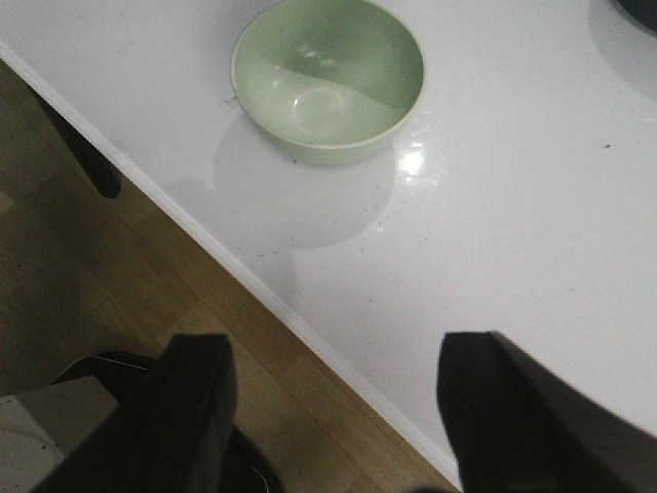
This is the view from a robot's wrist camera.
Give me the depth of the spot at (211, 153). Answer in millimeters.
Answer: 382 mm
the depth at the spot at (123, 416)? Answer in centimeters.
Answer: 8.3 cm
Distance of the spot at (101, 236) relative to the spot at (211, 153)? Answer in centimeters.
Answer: 90.1 cm
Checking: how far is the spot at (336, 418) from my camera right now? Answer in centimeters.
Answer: 103.3 cm
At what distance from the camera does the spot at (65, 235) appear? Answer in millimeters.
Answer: 1169 mm
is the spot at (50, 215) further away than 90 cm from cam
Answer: yes
